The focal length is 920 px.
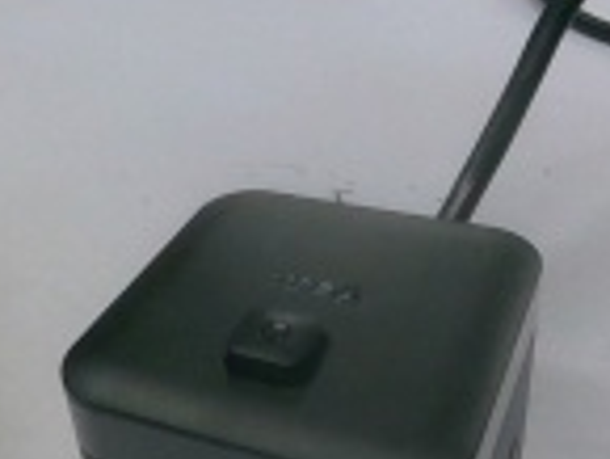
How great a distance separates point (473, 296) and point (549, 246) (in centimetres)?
11.5

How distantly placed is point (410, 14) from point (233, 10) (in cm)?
7.8

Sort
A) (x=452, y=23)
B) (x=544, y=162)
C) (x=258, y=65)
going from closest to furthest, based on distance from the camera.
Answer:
(x=544, y=162) → (x=258, y=65) → (x=452, y=23)

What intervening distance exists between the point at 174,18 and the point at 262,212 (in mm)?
267

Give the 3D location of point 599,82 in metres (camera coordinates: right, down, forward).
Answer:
(0.102, -0.051, 0.328)

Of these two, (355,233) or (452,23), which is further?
(452,23)

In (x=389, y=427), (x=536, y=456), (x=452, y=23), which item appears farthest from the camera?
(x=452, y=23)

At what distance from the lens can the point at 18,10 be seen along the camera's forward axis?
42.7 centimetres

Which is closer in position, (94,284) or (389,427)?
(389,427)

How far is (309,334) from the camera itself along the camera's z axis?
0.128m

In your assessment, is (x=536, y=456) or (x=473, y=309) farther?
(x=536, y=456)

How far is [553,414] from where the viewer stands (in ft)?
0.639

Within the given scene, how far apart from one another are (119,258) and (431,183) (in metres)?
0.094

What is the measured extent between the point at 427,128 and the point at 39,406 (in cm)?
16.0

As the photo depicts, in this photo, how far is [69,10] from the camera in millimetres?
423

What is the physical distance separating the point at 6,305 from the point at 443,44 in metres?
0.206

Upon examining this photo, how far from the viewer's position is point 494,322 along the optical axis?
0.132 m

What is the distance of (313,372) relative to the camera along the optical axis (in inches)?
4.87

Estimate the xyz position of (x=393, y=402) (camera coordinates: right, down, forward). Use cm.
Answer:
(1.1, 2.2, 11.9)

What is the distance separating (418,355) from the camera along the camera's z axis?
0.126 meters

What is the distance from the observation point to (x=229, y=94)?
1.103ft

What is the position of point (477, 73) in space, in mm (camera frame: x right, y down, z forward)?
(62, -56, 338)

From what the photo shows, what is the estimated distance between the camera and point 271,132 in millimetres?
309
